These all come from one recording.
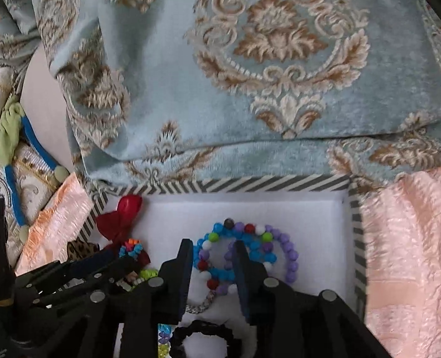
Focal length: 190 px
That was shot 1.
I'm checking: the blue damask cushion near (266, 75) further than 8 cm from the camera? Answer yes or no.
yes

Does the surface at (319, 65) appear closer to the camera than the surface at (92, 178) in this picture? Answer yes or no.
yes

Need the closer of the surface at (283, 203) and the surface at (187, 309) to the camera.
the surface at (187, 309)

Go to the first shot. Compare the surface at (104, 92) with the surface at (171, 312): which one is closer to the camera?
the surface at (171, 312)

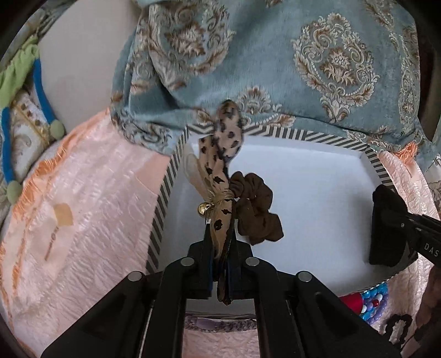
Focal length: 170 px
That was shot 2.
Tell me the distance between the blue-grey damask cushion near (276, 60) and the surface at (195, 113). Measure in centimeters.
18.2 cm

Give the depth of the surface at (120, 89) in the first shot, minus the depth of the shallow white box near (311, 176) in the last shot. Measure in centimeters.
3.9 cm

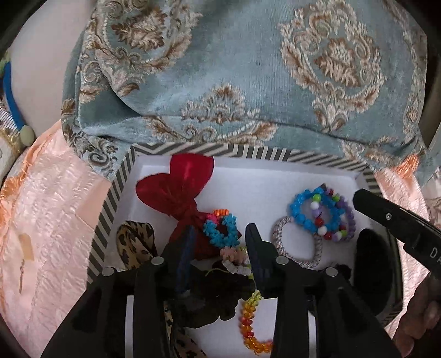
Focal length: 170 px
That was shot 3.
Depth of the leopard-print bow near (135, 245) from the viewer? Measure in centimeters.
9.4 cm

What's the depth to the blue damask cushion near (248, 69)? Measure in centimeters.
18.9 cm

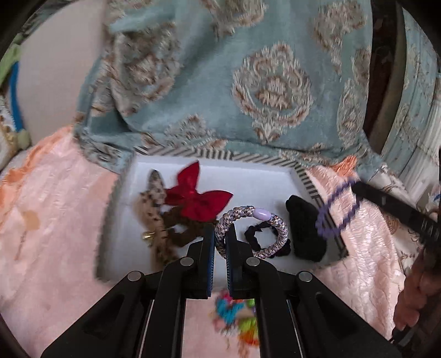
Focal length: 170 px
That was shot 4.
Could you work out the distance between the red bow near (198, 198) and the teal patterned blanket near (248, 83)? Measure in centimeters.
28.2 cm

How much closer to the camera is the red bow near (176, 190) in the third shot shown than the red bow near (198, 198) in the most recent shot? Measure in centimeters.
5.9 cm

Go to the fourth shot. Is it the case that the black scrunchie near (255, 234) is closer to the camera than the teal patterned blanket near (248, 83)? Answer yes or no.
yes

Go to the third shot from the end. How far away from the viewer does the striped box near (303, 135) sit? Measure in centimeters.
23.4 cm

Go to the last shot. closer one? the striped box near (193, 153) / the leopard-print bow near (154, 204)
the leopard-print bow

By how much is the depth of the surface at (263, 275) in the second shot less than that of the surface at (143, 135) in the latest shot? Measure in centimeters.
25.6 cm

